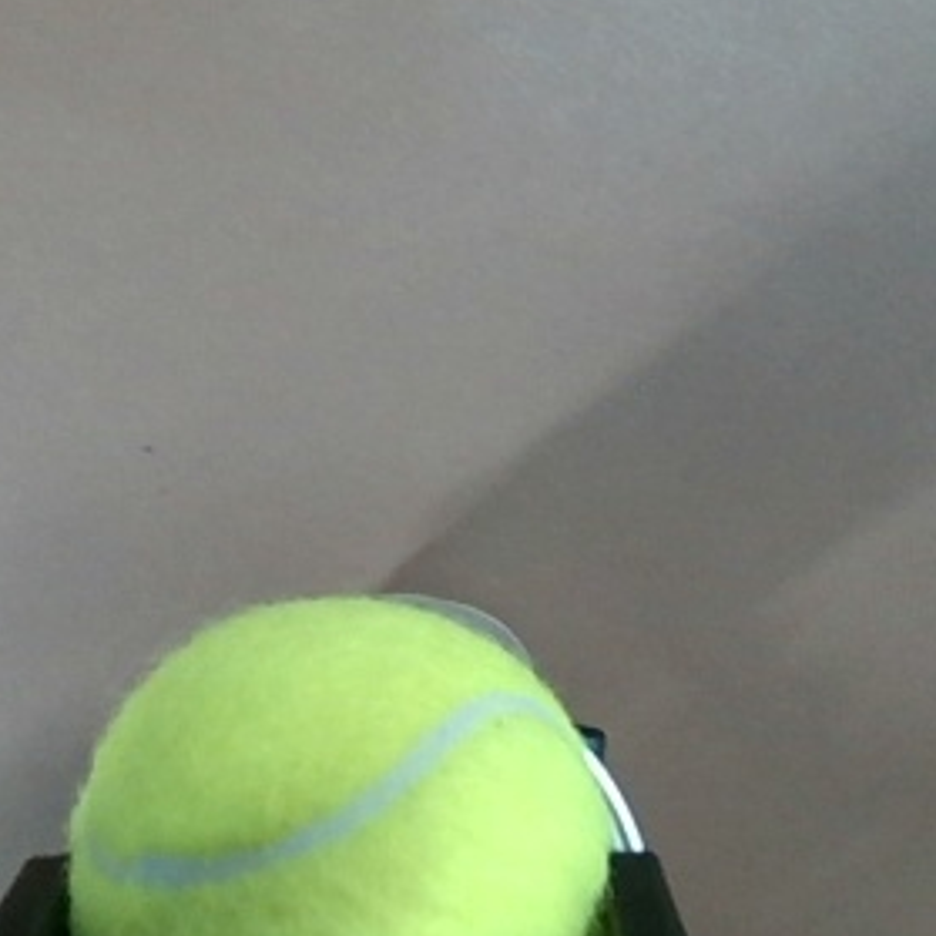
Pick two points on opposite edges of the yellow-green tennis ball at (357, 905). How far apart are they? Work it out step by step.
True size ≈ 5.7 cm
Opposite edges: (72, 905), (598, 905)
Size in the image = 598 - 72 = 526 px
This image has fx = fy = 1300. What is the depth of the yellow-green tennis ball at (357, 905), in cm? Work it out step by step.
Depth = focal length * true size / size in the image = 1300 * 5.7 / 526 = 14.1 cm
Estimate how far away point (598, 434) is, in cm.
38.0
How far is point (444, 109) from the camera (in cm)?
37.0
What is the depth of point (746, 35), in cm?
36.8
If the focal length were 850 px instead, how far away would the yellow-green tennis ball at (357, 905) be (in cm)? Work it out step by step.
Depth = focal length * true size / size in the image = 850 * 5.7 / 526 = 9.2 cm
